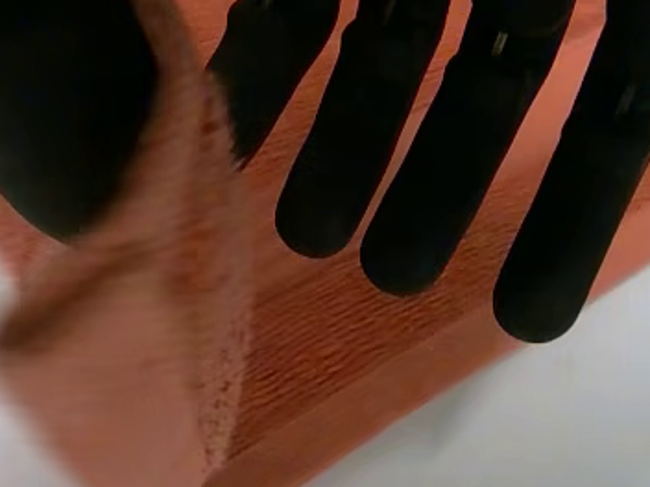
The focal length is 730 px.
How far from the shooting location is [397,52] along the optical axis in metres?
0.146

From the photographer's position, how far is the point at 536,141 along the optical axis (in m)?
0.246

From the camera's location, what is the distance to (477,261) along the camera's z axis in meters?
0.228

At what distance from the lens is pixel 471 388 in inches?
8.34

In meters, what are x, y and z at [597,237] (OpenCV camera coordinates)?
(0.049, -0.001, 0.134)

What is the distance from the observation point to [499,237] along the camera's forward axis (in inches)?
9.15

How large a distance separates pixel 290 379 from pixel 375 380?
0.025 metres

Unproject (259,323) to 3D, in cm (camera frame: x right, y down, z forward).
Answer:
(-1.9, 2.3, 20.8)

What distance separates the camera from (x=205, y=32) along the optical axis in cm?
23.5

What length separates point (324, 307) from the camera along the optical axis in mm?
214

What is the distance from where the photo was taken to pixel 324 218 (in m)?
0.147

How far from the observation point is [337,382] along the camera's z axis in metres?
0.207

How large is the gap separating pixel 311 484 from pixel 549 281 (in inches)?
3.87

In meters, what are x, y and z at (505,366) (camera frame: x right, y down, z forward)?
(0.054, 0.037, 0.216)
